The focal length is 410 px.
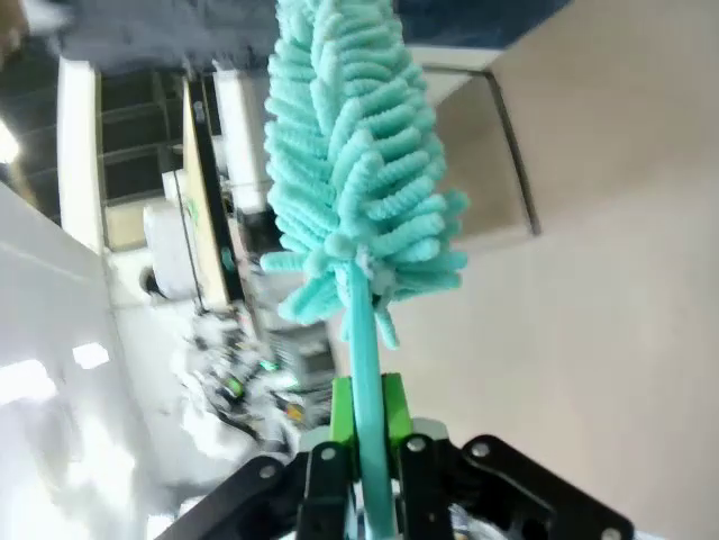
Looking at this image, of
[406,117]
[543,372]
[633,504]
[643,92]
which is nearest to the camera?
[406,117]

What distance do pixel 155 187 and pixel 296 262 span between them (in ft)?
15.195

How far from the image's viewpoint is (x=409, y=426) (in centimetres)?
11.1

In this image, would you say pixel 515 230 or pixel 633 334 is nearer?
pixel 633 334

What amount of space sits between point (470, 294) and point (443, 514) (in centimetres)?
61.1

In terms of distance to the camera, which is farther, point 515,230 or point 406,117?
point 515,230

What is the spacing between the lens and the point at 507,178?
502 millimetres

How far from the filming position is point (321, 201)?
15.7 centimetres

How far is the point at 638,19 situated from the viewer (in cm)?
24.3

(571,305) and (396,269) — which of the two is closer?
(396,269)

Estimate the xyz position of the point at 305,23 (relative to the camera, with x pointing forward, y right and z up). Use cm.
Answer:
(16.8, -2.2, 12.3)

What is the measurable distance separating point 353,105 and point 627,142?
0.316 meters

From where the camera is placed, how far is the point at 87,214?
382.5cm

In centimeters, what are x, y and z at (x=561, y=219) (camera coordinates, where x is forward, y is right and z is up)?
(43.0, 24.3, 7.2)

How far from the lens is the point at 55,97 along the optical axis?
342.2 centimetres

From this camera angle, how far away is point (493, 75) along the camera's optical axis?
46.1 cm

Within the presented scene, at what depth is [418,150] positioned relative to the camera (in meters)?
0.153

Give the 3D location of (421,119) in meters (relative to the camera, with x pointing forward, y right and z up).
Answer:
(0.155, 0.028, 0.065)

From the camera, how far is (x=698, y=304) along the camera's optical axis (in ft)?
0.901

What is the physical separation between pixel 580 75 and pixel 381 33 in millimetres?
303

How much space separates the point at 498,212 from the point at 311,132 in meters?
0.437

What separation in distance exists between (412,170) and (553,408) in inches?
19.24

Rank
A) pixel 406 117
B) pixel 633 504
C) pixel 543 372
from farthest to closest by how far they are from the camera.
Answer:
pixel 543 372 > pixel 633 504 > pixel 406 117
